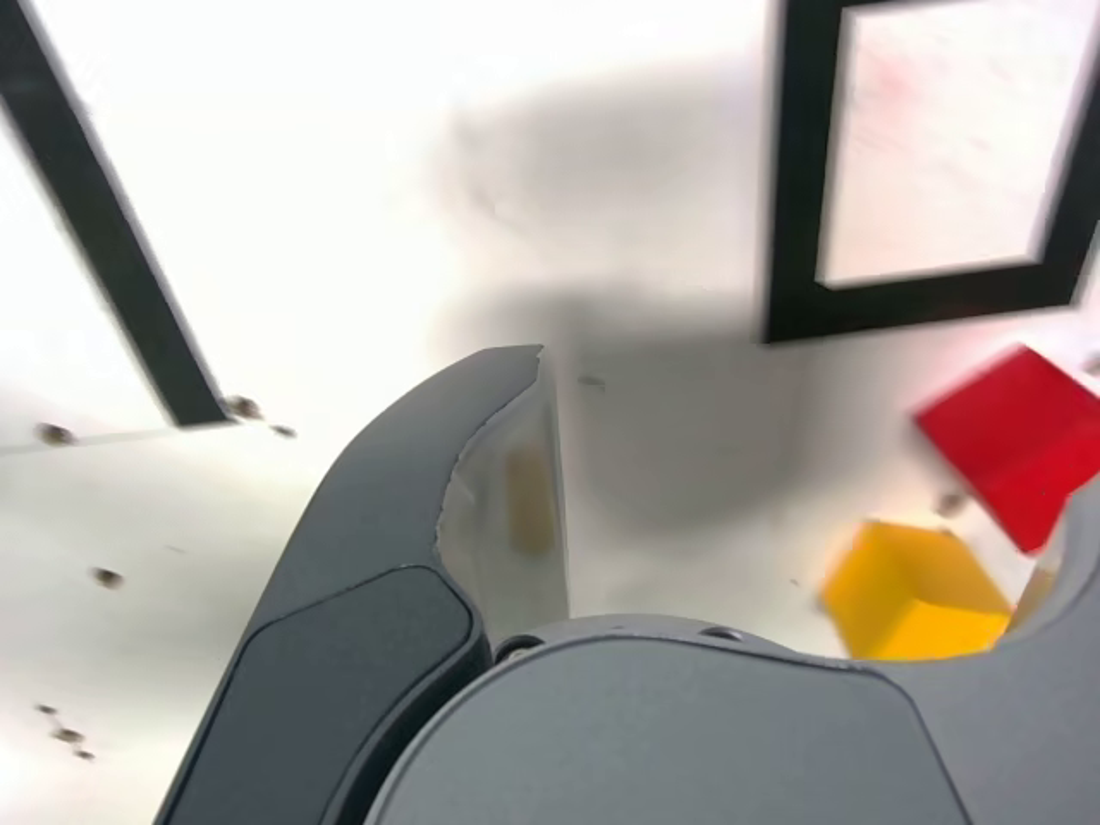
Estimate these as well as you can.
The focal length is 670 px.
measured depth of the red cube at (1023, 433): 191 millimeters
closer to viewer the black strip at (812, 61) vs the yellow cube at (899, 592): The black strip
